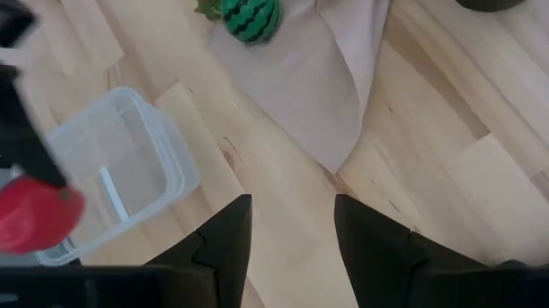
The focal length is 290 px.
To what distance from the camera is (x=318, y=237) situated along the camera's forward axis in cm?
29.8

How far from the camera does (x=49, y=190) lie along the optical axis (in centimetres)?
16.9

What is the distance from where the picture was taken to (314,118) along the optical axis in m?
0.303

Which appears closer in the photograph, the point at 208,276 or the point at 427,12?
the point at 208,276

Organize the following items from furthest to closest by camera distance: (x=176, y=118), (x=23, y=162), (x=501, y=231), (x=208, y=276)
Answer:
1. (x=176, y=118)
2. (x=501, y=231)
3. (x=23, y=162)
4. (x=208, y=276)

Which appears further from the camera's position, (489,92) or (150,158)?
(150,158)

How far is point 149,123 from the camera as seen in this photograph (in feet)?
0.864

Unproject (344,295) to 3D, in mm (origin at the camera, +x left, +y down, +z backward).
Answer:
(-70, 141, -287)

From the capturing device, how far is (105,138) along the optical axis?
1.216ft

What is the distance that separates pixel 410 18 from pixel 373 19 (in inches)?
1.55

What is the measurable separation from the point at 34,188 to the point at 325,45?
0.275 m

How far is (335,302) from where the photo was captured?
0.288 meters

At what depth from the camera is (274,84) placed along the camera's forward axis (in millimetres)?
317

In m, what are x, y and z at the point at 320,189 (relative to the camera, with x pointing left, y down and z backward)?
(-0.048, 0.037, -0.302)

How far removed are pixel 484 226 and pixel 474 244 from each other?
1.9 cm

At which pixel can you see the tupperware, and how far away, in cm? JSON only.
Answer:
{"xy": [121, 167], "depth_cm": 36.1}

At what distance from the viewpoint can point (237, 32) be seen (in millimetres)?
290

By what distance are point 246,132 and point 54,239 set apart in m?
0.200
